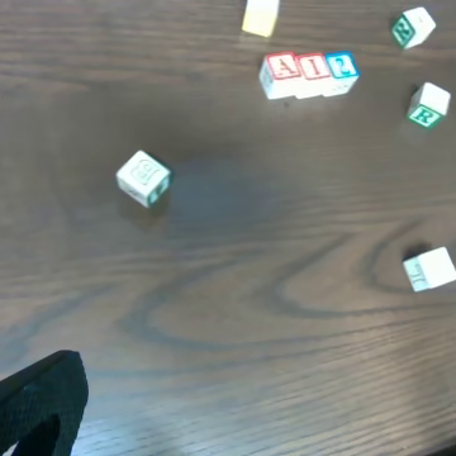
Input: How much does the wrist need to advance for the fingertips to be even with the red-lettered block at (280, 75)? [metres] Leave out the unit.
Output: 0.342
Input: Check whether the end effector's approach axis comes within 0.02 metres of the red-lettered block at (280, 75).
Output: Nope.
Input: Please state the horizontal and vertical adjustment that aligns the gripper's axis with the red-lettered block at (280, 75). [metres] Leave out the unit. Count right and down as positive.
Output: (0.009, -0.031)
